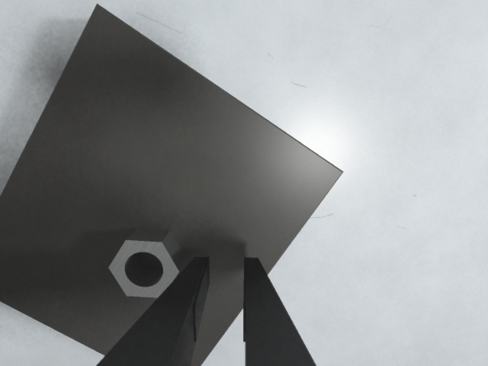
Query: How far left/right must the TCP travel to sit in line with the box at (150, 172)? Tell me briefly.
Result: Just about 4.2 cm to the left.
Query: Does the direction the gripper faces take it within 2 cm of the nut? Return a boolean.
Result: false
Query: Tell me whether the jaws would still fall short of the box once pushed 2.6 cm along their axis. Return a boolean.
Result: false
